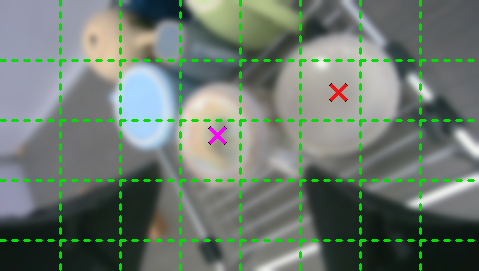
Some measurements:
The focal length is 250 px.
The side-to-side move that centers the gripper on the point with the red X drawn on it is 7 centimetres to the right.
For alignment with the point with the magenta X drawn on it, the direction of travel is left.
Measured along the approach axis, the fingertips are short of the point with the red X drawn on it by 5 centimetres.
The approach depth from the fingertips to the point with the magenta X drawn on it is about 5 centimetres.
